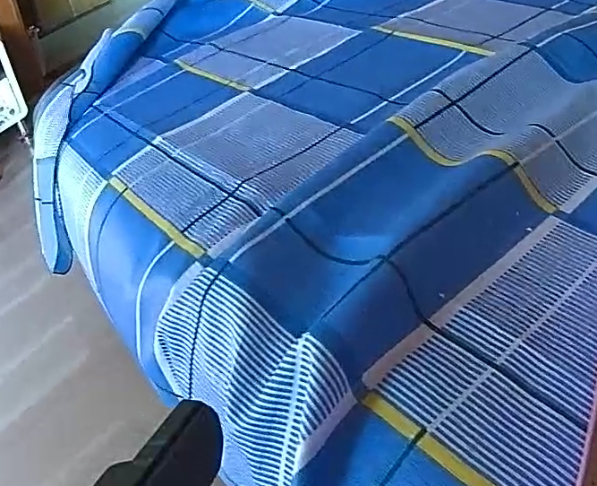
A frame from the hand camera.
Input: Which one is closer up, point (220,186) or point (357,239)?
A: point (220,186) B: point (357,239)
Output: B
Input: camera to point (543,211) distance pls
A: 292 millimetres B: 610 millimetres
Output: A
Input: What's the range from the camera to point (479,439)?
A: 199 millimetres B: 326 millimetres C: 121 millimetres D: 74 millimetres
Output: A
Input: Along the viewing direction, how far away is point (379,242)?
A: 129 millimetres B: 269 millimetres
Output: B
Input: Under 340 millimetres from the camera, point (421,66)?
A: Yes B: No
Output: B
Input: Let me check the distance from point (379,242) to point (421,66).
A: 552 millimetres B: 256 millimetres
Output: B
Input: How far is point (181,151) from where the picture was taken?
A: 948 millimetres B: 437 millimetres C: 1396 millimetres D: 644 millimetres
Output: B
